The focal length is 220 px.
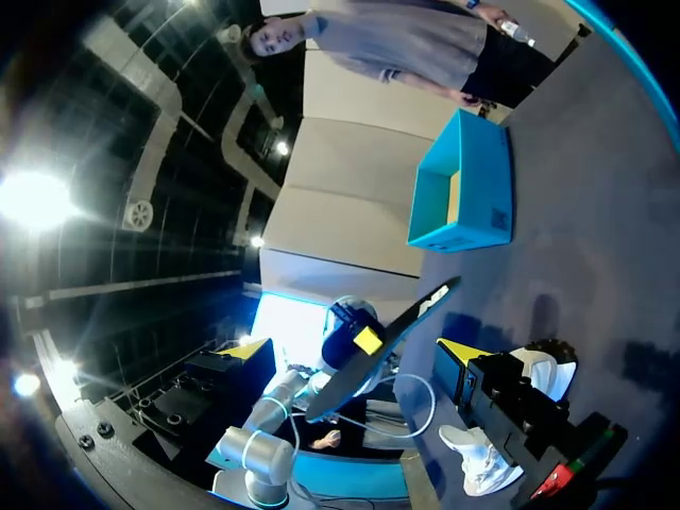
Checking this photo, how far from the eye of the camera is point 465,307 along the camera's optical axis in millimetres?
527

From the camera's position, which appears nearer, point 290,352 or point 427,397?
point 427,397

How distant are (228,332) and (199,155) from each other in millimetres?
4578

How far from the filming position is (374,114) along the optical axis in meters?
1.886

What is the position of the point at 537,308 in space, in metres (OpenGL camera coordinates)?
(0.306, -0.080, -0.278)

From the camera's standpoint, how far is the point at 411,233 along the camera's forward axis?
0.737 metres

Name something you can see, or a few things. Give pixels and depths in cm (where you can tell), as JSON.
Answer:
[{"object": "insole", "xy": [395, 338]}, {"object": "teal box", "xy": [468, 191], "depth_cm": 37.8}]

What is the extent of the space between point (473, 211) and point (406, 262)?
156.6cm

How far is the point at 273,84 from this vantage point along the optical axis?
155.48 inches

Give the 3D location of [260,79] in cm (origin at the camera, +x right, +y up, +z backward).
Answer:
(-230.5, 445.5, -374.0)

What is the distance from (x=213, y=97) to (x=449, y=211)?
4760mm

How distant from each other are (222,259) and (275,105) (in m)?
4.254

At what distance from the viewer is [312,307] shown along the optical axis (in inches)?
78.56

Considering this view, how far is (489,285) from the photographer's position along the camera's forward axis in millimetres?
442

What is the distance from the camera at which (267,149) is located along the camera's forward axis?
5.049 m

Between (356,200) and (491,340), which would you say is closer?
(491,340)

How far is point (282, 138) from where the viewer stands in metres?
5.054

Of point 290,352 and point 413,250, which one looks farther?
point 413,250
